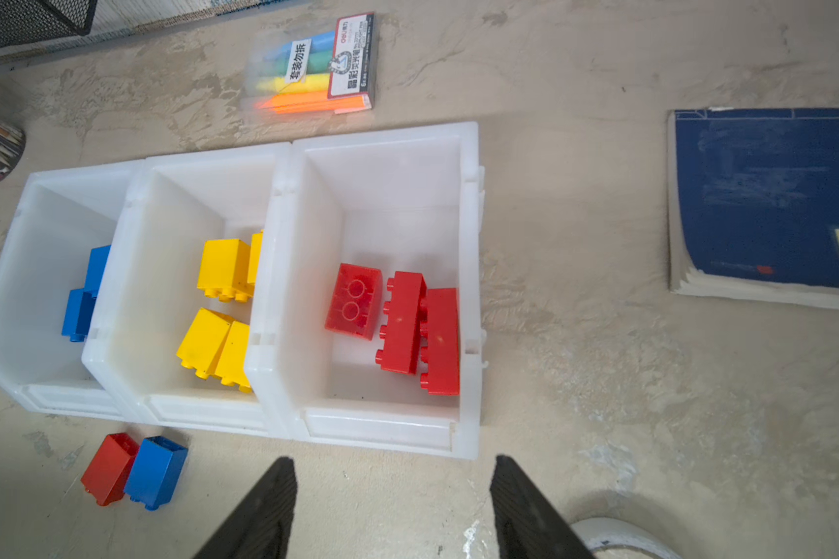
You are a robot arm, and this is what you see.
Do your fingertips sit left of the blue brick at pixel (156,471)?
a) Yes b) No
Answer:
b
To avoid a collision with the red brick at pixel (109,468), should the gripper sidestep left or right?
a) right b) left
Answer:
a
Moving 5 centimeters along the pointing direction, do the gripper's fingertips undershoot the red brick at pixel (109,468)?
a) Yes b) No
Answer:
a
